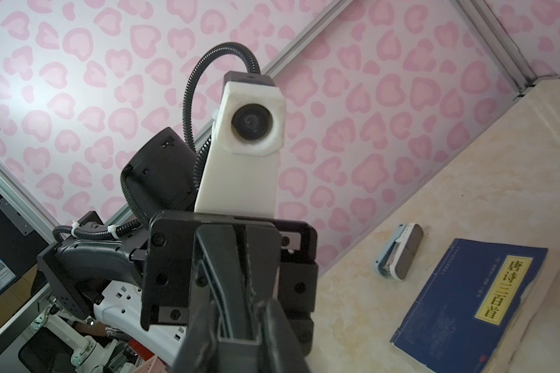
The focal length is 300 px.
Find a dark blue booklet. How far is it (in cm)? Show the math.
Pixel: (459, 317)
Endpoints: (429, 368), (507, 244)
Size in pixels = sqrt((507 - 429)^2 + (368 - 244)^2) = 146 px
Physical size: about 18.4 cm
Distance from the camera = focal length * physical size / size in pixels = 300 * 18.4 / 146 = 37.8 cm
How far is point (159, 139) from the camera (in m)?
0.246
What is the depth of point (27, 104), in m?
0.712
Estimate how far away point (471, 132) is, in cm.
71.3
